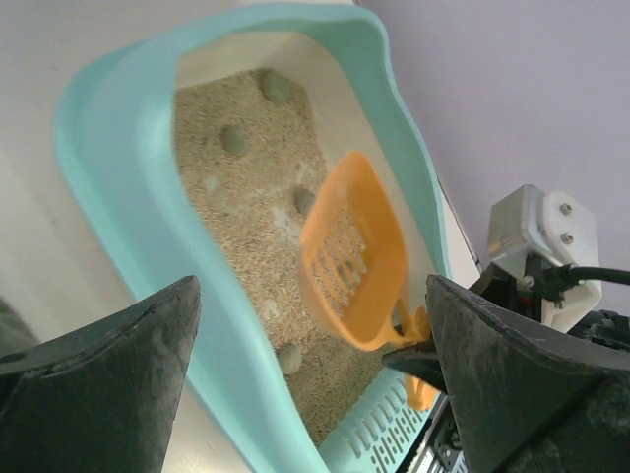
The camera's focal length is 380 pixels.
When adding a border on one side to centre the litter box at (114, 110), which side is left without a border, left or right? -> right
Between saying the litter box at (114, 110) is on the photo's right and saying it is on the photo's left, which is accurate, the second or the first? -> the second
